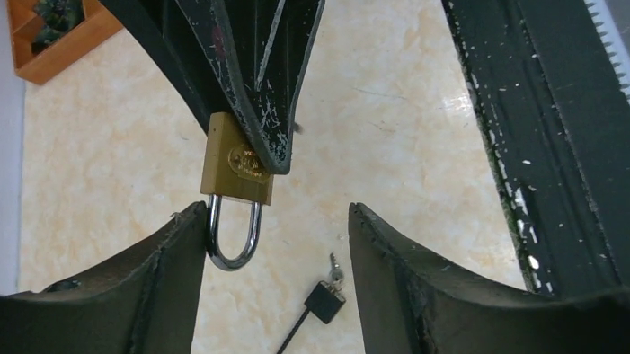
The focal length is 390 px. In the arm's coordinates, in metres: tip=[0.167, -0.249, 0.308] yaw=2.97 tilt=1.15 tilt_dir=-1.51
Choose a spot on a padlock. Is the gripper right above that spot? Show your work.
Padlock: pixel (238, 179)
Going straight down, the gripper lands at: (404, 238)
Gap right in the image ≈ -0.011 m
Gap up in the image ≈ 0.012 m
Image right, in the arm's axes = (cos(yaw), sin(yaw)) = (cos(2.97), sin(2.97)) = (-0.985, 0.171)
Image up, in the arm's axes = (-sin(yaw), cos(yaw)) = (-0.171, -0.985)
Move = gap right * image right + gap up * image up = -0.011 * (-0.985, 0.171) + 0.012 * (-0.171, -0.985) = (0.009, -0.014) m
New position = tip + move = (0.167, -0.249) + (0.009, -0.014) = (0.176, -0.263) m
Distance to move = sqrt(0.009^2 + (-0.014)^2) = 0.017 m
Lined up (within 0.02 m)? 0.017 < 0.02, so yes
